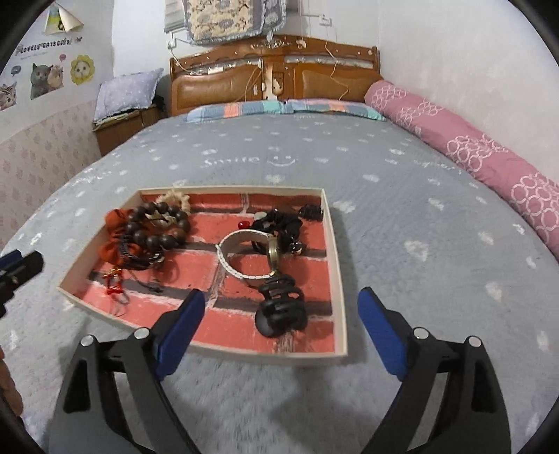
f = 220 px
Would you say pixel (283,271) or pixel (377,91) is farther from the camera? Pixel (377,91).
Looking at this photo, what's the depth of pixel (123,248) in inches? 7.8 inches.
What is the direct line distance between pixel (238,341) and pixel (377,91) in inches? 64.6 inches.
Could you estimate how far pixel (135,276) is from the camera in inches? 8.6 inches.
